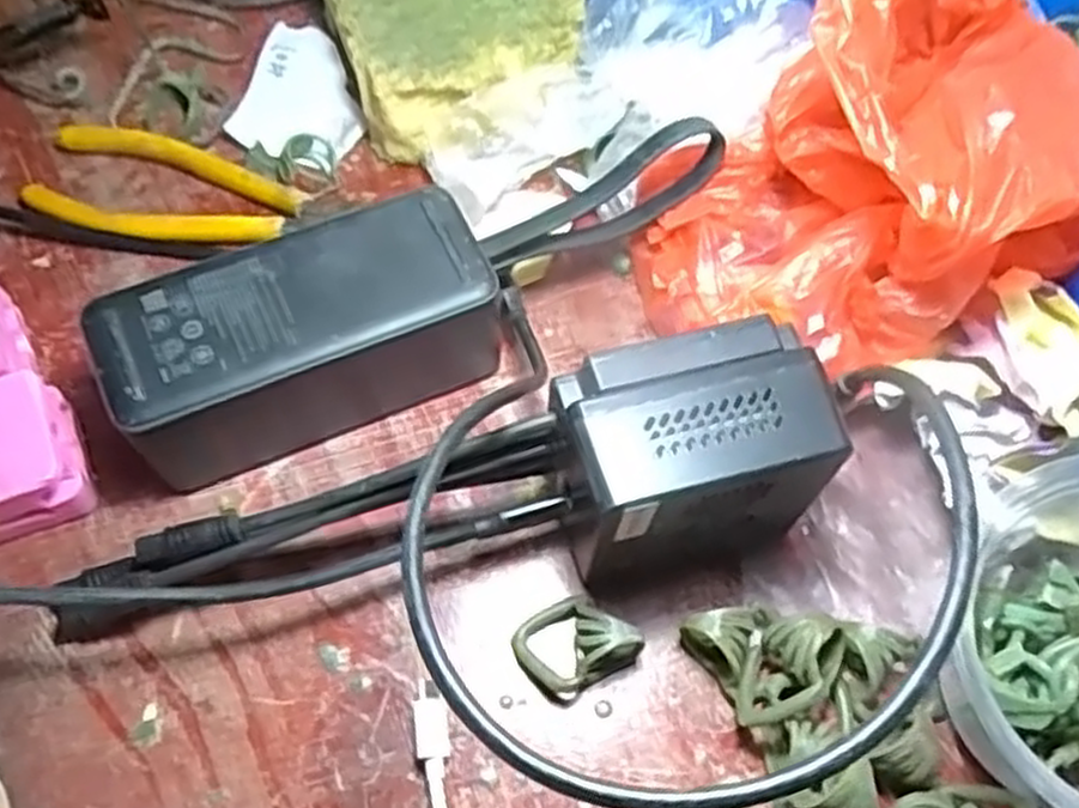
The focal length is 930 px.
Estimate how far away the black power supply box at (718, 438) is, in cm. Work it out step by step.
Endpoints: (582, 475), (843, 419)
Real size ≈ 8.5 cm
Size in pixels = √((843 - 582)² + (475 - 419)²) = 267 px
Depth = focal length × real size / size in pixels = 930 × 8.5 / 267 = 29.6 cm
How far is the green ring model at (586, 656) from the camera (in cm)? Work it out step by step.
Endpoints: (529, 681), (629, 623)
Real size ≈ 3.7 cm
Size in pixels = √((629 - 529)² + (681 - 623)²) = 116 px
Depth = focal length × real size / size in pixels = 930 × 3.7 / 116 = 29.7 cm
